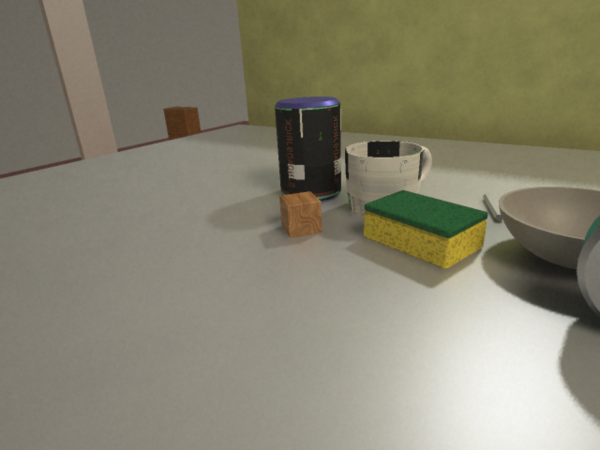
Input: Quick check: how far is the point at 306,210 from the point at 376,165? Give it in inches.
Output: 3.2 inches
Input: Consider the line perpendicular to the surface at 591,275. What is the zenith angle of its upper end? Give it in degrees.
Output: 90 deg
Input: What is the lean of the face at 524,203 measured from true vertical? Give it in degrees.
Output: 27 deg
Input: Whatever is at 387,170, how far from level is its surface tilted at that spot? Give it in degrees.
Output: 89 deg
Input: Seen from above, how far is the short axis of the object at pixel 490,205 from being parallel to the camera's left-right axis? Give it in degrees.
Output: 14 deg
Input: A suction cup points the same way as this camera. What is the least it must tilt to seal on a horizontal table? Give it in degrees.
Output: 67 deg
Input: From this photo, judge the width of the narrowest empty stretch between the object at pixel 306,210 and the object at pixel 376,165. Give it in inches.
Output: 1.7 inches
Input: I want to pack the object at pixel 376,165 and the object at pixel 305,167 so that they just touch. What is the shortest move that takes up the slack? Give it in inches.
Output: 0.8 inches
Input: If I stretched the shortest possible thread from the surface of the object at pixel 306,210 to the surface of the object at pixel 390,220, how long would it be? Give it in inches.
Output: 1.6 inches
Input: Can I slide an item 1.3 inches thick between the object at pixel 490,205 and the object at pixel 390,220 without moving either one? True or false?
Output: True
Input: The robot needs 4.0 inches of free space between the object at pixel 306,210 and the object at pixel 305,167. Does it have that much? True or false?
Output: False
